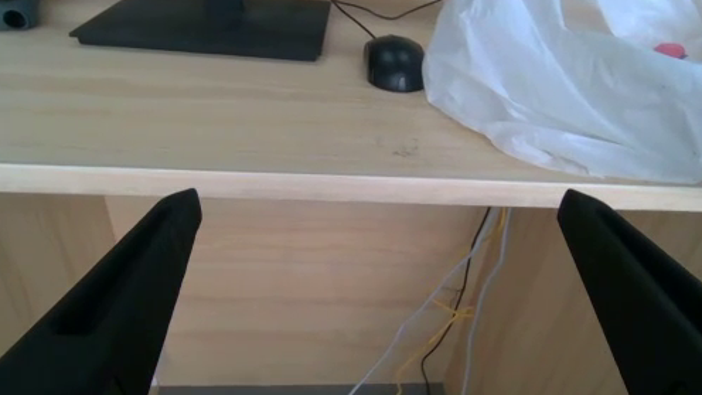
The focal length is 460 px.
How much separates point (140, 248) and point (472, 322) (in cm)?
98.4

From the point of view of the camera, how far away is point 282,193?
0.280 m

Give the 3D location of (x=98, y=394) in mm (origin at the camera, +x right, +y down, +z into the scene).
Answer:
(-41, 32, 72)

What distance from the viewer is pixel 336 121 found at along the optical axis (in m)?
0.341

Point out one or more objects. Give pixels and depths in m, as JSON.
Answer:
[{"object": "mouse", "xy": [394, 63], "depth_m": 0.393}, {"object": "monitor stand", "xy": [203, 23], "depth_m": 0.480}, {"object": "counter", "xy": [109, 115], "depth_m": 0.324}, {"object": "shopping bag", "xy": [605, 74], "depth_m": 0.269}]

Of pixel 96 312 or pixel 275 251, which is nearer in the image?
pixel 96 312

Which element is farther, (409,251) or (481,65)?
(409,251)

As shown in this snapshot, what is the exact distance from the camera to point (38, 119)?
0.312 meters

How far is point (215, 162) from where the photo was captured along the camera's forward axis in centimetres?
28.2

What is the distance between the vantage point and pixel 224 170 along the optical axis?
27.6 cm

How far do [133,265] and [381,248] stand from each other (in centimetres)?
82.6

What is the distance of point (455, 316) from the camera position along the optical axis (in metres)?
1.007

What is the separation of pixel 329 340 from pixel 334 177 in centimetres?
86.9

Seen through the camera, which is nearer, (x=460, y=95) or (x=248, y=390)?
(x=460, y=95)

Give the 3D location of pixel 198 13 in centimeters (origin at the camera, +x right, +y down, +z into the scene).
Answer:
(-16.7, -19.9, 50.6)

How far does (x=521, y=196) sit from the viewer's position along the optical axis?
28.8cm

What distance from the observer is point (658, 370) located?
8.7cm

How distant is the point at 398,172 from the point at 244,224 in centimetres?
62.3
